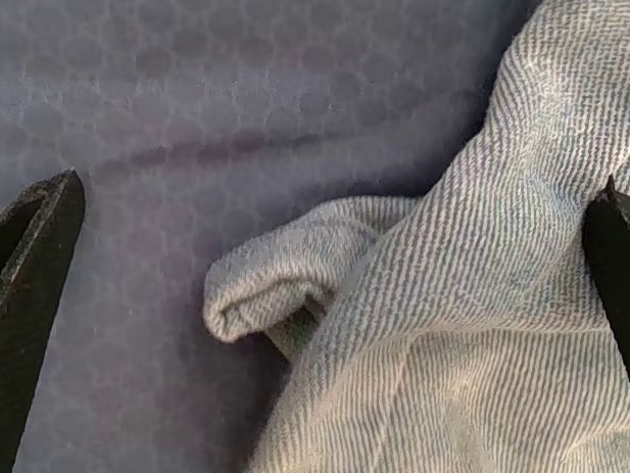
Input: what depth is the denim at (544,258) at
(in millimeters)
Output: 118 mm
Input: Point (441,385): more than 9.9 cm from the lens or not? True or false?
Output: True
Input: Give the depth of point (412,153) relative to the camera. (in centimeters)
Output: 14 cm
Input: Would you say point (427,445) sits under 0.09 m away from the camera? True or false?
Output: False
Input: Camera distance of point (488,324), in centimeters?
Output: 12 cm
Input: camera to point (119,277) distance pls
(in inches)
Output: 5 in
